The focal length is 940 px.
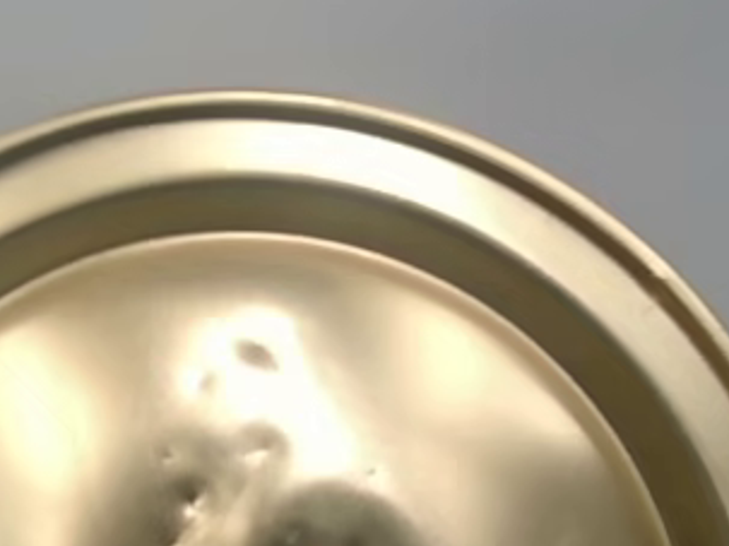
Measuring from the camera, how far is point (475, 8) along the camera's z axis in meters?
0.334

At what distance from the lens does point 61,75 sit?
319mm

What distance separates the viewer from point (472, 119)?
350 mm

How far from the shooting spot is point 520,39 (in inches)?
13.44

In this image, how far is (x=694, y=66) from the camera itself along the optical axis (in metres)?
0.356

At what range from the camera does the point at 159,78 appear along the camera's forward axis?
0.325 m

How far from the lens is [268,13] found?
323 mm

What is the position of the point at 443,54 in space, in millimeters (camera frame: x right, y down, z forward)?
(27, -75, 339)

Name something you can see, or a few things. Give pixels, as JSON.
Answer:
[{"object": "gold lid", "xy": [258, 371]}]

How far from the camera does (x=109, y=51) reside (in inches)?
12.55
